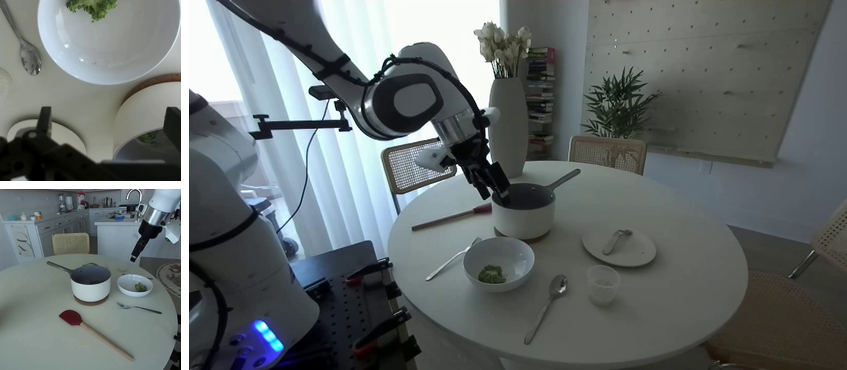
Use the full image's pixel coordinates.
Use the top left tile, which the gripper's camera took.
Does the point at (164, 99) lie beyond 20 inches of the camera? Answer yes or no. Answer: no
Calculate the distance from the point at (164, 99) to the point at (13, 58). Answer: 10.6 inches
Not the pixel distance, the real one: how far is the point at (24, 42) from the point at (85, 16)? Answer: 4.5 inches
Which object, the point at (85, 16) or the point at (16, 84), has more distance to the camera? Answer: the point at (16, 84)
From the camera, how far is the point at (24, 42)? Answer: 14.0 inches
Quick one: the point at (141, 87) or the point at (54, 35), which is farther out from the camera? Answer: the point at (141, 87)
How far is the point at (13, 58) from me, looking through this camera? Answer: 15.1 inches
